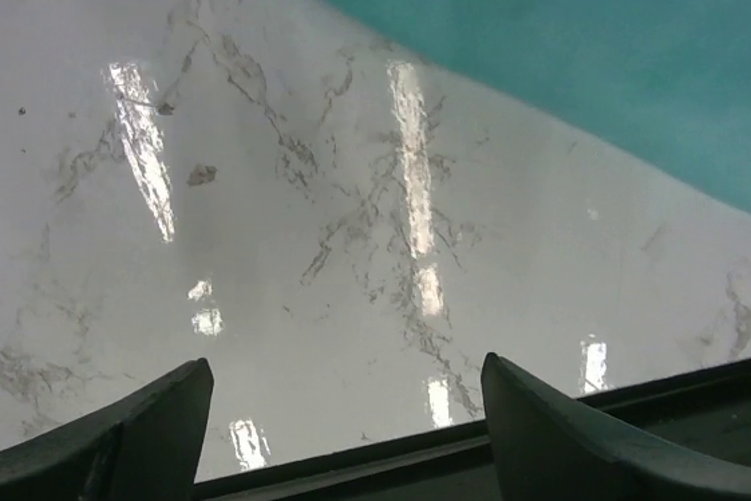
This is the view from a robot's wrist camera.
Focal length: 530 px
Measured at the fingertips, my distance to the teal cloth located at (655,67) is 166 mm.
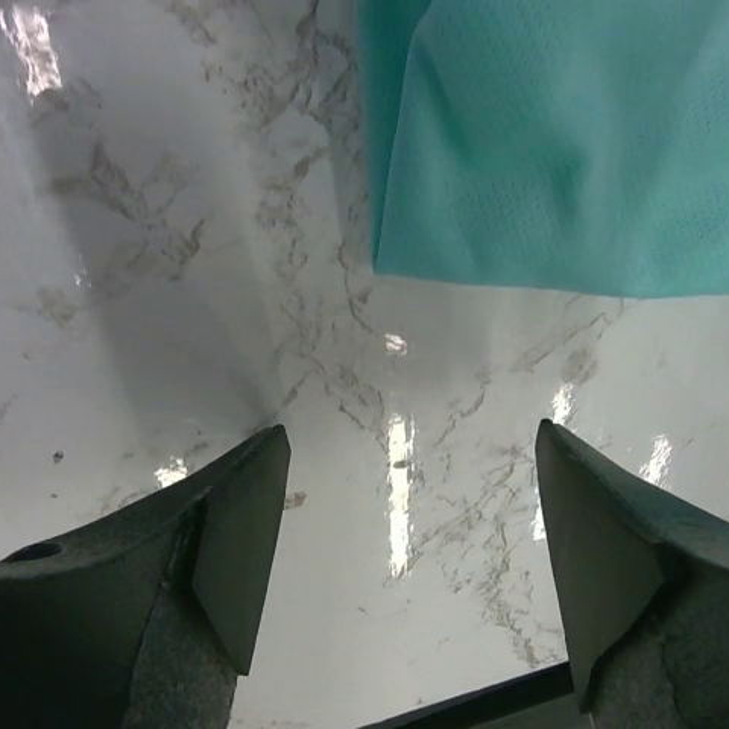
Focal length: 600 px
Measured at the fingertips, my distance to the teal cloth located at (617,148) is 81 mm.
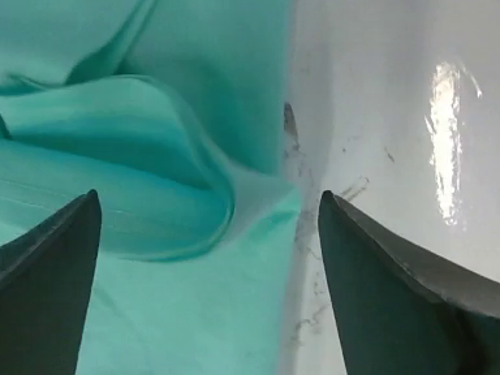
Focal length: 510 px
Measured at the fingertips, my distance to the teal cloth located at (44,5) is 123 mm.
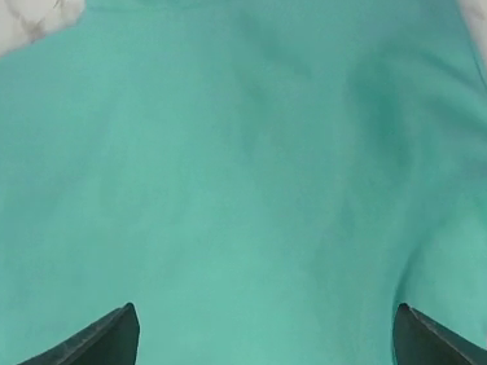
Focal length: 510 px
Measured at the fingertips, my distance to the teal cloth located at (263,150) is 164 mm.
